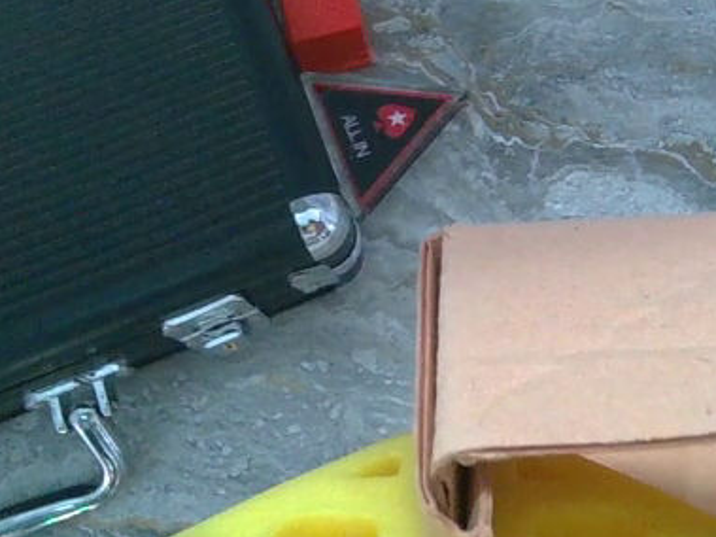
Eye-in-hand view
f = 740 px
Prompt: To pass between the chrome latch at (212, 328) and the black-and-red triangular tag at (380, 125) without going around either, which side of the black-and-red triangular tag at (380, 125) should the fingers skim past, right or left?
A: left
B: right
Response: A: left

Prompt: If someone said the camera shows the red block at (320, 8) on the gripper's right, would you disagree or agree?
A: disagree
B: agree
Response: A: disagree

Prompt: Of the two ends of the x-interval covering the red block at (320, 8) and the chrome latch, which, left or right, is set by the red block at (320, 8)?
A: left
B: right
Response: B: right

